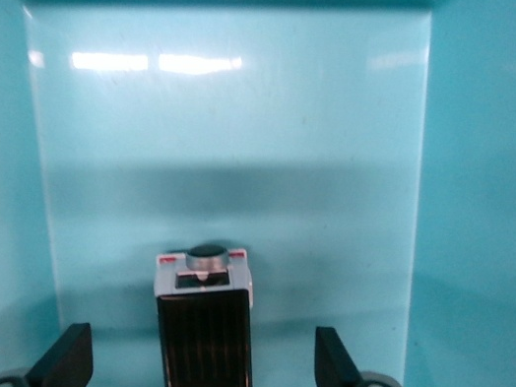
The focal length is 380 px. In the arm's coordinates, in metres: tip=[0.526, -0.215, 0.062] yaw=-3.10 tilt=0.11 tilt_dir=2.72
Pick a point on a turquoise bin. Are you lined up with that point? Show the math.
Turquoise bin: at (333, 117)
Going straight down, the gripper lands at: (205, 321)
Gap right in the image ~ 0.078 m
Gap up in the image ~ 0.095 m
Image right, in the arm's axes = (cos(yaw), sin(yaw)) = (cos(-3.10), sin(-3.10)) = (-0.999, -0.042)
Image up, in the arm's axes = (-sin(yaw), cos(yaw)) = (0.042, -0.999)
Move = gap right * image right + gap up * image up = 0.078 * (-0.999, -0.042) + 0.095 * (0.042, -0.999) = (-0.074, -0.098) m
Target = tip + move = (0.526, -0.215) + (-0.074, -0.098) = (0.452, -0.313) m
Distance to move = sqrt((-0.074)**2 + (-0.098)**2) = 0.123 m
Lined up (within 0.02 m)? 0.123 >= 0.02, so no
